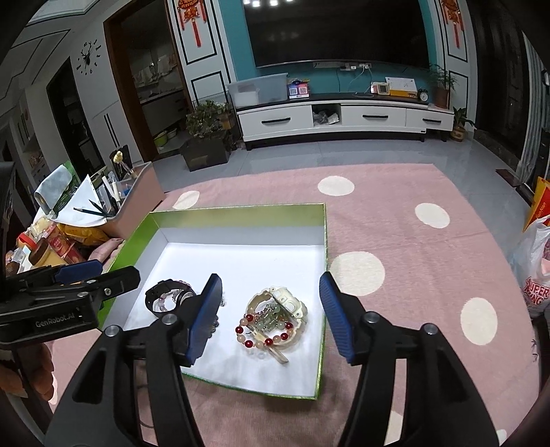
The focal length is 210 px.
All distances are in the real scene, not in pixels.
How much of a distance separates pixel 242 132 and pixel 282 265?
163.8 cm

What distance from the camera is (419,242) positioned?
25.5cm

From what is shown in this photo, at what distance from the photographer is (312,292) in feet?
0.779

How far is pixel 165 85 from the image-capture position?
2.943 meters

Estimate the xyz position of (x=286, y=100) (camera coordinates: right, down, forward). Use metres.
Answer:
(0.112, -0.983, 1.486)

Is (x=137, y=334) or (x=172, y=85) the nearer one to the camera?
(x=137, y=334)

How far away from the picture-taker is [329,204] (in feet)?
1.168

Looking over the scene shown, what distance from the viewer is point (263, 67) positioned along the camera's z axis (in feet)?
4.828

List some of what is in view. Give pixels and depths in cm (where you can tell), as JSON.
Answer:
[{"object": "red bead bracelet", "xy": [267, 342]}, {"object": "pink dotted cloth", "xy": [395, 224], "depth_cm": 29.3}, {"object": "cream watch", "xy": [289, 303], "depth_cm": 19.0}]

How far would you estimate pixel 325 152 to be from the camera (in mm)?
1530

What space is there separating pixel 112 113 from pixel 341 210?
283.5 centimetres

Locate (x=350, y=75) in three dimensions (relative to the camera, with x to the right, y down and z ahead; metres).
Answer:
(0.703, -1.337, 1.470)

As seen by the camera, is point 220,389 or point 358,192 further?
point 358,192

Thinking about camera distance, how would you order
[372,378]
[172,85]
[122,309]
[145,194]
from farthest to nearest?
[172,85]
[145,194]
[122,309]
[372,378]

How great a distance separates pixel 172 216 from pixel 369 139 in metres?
1.811

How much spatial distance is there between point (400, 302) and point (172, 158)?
2476mm

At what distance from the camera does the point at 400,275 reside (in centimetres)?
22.7

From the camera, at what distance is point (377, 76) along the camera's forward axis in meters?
1.418
